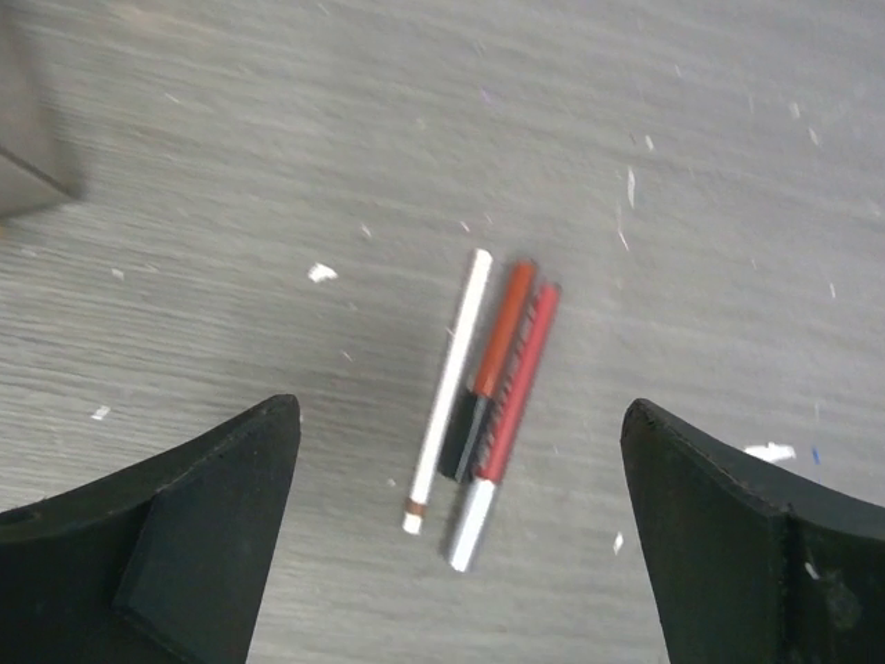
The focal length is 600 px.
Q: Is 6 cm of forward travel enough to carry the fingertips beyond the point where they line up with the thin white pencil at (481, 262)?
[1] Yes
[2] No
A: [2] No
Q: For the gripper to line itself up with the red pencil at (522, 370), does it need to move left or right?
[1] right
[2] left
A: [1] right
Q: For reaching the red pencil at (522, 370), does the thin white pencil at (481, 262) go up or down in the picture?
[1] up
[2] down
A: [2] down
